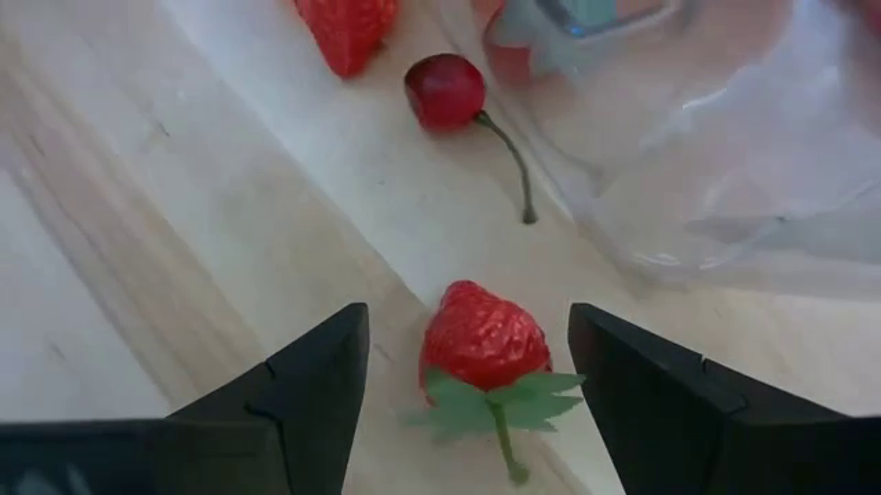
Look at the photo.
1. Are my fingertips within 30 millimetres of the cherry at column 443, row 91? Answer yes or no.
no
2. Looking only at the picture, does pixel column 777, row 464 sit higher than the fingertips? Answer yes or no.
no
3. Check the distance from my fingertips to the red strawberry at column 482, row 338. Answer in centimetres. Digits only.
1.0
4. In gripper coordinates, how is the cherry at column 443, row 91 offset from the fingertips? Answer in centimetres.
left: 0.9, then up: 5.2, then forward: 2.7
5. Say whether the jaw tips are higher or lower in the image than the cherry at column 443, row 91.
lower
